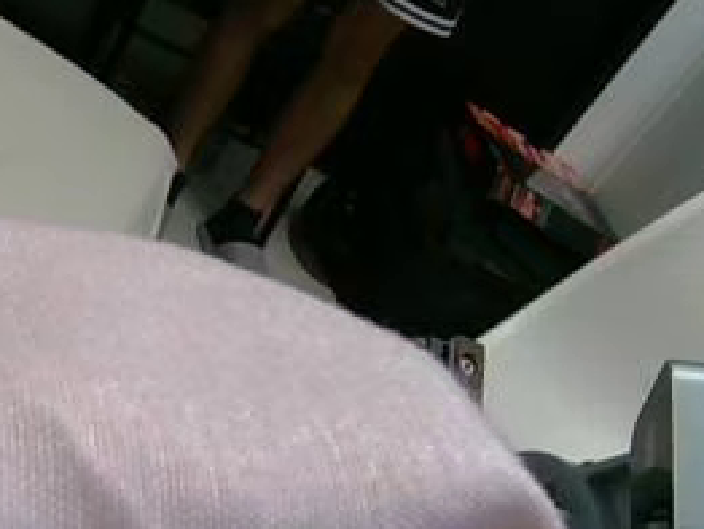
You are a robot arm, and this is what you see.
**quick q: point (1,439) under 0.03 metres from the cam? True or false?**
False.

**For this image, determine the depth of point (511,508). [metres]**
0.072 metres.

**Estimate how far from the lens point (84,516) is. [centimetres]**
6.4 centimetres.

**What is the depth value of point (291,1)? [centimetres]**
156.5 centimetres.

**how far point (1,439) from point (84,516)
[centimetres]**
0.7 centimetres.

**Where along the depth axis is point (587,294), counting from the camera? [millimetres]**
1273 millimetres.

